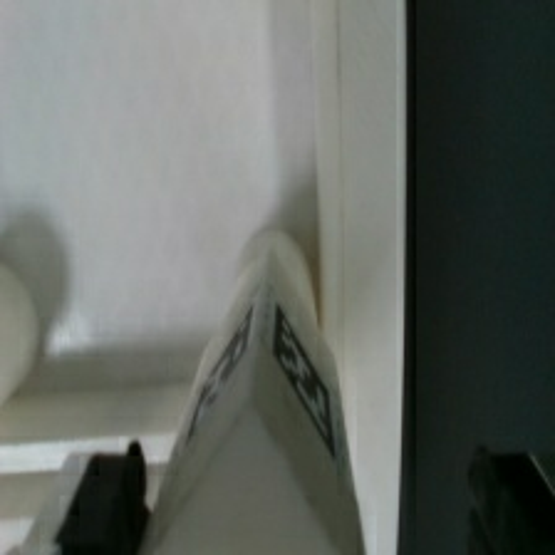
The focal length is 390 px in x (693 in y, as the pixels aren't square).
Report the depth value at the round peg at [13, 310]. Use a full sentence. The range from the camera to the round peg at [13, 310] is 14.5 cm.
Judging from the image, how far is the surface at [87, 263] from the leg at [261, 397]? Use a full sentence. The Euclidean distance from the surface at [87, 263] to the leg at [261, 397] measures 11.2 cm.
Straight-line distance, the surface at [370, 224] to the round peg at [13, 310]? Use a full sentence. The estimated distance from the round peg at [13, 310] to the surface at [370, 224] is 13.0 cm.
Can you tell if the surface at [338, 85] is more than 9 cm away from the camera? Yes.
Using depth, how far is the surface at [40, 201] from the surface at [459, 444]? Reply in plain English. Straight-line distance, the surface at [40, 201] to the surface at [459, 444]: 17.9 cm.
